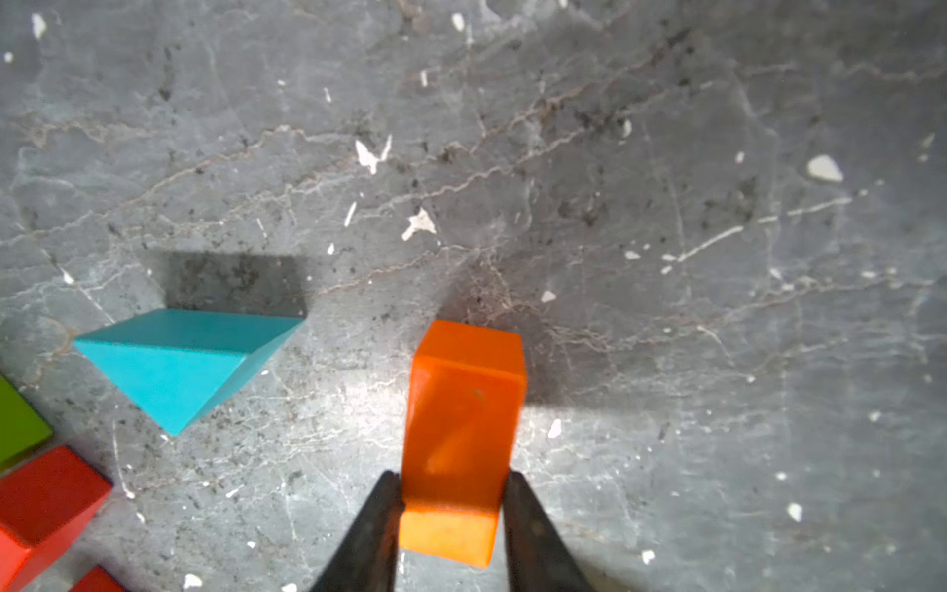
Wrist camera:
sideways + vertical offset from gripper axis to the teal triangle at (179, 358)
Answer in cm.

7.8 centimeters left, 3.2 centimeters up

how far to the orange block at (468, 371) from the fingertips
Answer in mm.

35 millimeters

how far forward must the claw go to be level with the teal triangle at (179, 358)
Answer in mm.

12 millimeters

